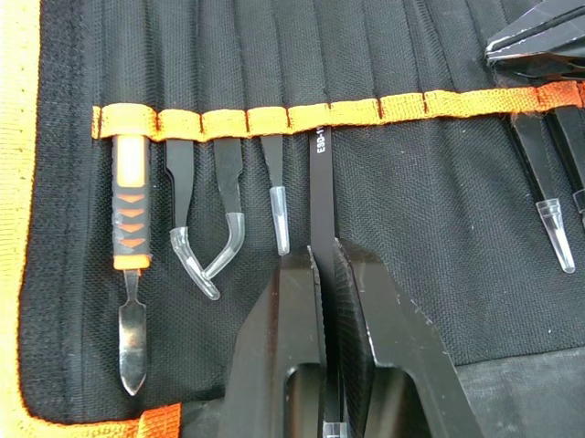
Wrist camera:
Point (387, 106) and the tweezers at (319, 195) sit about 0.05 meters from each other.
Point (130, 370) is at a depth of 0.10 meters.
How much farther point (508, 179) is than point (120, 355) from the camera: 0.03 meters.
